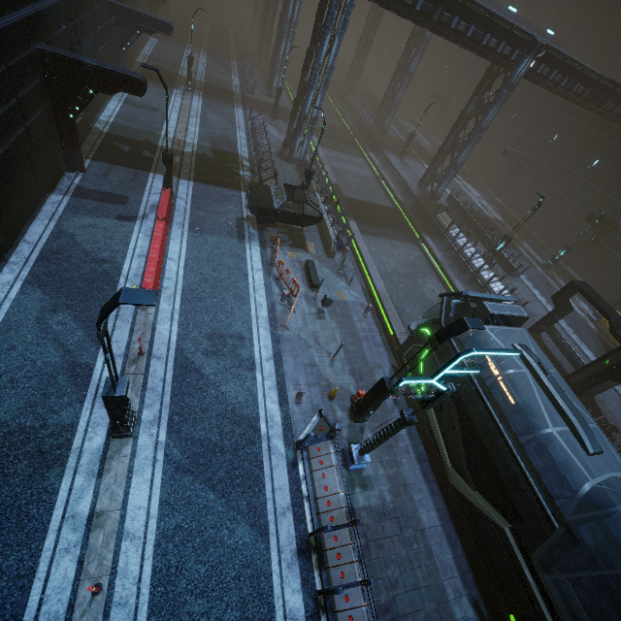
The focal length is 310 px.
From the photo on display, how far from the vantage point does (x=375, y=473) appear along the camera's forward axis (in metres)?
10.4

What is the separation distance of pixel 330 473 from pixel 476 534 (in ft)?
17.5

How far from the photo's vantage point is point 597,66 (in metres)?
40.6

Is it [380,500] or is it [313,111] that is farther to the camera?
[313,111]

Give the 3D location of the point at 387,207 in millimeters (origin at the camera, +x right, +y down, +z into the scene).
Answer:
(6828, -9147, 27484)

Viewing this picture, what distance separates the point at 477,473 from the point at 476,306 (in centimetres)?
531

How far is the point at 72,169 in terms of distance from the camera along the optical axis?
15.1m

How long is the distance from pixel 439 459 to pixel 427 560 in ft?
13.3

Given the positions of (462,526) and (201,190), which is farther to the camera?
(201,190)

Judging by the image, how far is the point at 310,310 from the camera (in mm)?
14359

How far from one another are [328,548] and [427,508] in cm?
387

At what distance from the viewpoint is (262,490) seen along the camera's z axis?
8961mm

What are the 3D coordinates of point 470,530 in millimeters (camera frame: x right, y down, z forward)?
(5683, 7825, 11055)

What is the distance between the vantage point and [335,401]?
38.3 feet

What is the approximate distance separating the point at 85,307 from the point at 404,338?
13634 millimetres

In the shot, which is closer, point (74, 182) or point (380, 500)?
point (380, 500)

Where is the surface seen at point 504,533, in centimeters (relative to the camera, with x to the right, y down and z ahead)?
(543, 625, 871)

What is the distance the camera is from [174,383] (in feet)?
33.2

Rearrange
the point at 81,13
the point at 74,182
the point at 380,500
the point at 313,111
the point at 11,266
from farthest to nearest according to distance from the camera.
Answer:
the point at 313,111 > the point at 81,13 > the point at 74,182 > the point at 11,266 > the point at 380,500

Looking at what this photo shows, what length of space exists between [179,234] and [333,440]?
11.5m

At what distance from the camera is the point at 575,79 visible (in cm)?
2316

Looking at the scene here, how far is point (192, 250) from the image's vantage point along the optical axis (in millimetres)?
14398

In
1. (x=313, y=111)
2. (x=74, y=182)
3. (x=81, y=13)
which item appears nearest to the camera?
(x=74, y=182)
